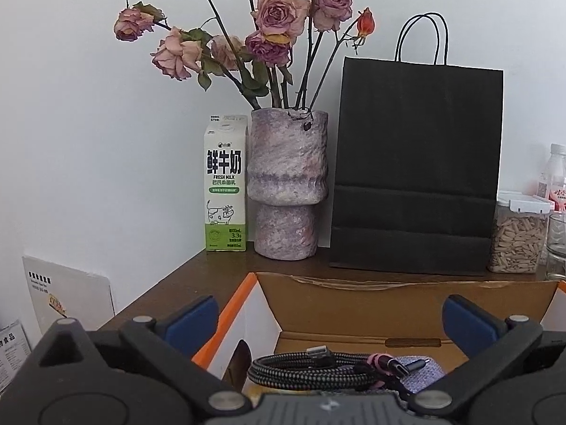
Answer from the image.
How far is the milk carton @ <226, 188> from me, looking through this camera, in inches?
22.6in.
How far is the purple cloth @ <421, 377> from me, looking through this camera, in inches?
8.4in.
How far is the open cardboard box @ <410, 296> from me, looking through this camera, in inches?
13.0in.
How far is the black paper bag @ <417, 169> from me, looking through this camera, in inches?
20.5in.
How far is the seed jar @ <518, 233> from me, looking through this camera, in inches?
20.4in.
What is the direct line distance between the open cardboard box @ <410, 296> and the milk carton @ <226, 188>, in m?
0.372m.
